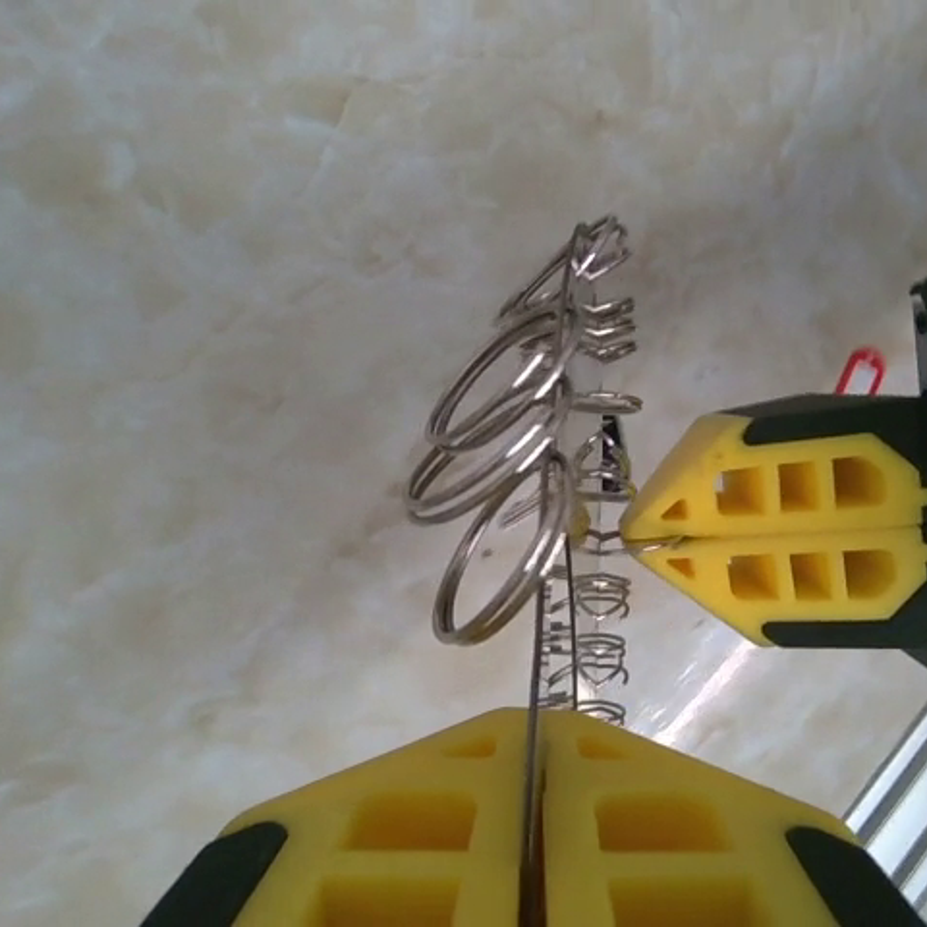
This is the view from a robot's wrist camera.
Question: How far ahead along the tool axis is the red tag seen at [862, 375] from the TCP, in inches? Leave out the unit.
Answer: 13.6

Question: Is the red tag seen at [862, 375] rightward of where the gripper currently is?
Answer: Yes.

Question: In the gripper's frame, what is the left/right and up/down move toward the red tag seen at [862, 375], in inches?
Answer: right 7.4; down 2.8

